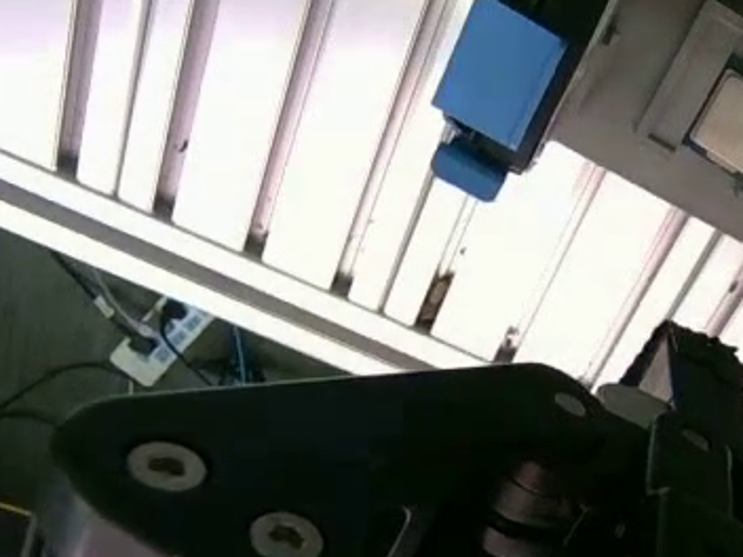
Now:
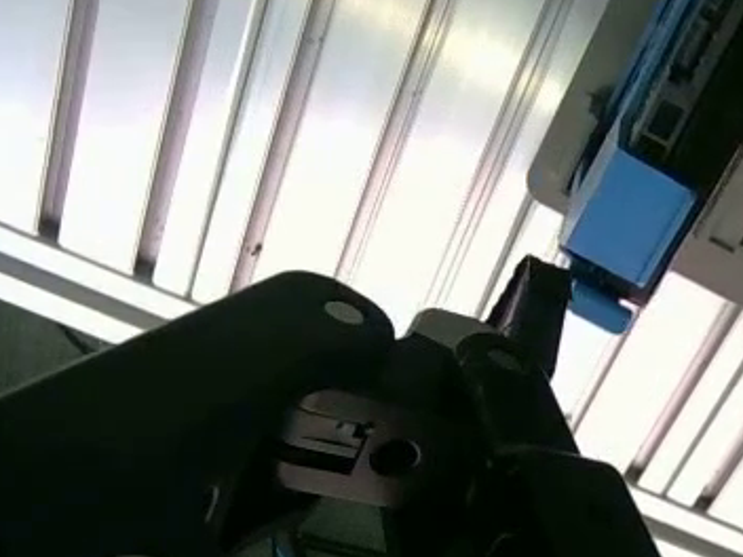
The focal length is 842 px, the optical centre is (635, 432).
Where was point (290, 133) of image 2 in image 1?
[209, 19]
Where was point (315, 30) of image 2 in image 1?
out of view
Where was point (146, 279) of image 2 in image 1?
[70, 176]
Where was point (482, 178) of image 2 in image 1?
[412, 70]
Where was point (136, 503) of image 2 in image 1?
on the gripper
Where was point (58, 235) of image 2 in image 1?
out of view
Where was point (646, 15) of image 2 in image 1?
out of view
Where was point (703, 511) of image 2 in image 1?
hidden
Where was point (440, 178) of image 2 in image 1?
[368, 69]
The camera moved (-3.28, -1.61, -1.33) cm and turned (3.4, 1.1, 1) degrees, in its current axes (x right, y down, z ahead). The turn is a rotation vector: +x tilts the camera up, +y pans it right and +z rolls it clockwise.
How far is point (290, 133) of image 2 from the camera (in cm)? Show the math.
In image 1: (209, 19)
Lens distortion: too large to triangulate
Depth by eye ~ 33.9 cm
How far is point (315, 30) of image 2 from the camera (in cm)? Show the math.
In image 1: out of view, so can't triangulate
Depth by eye ~ 32.0 cm
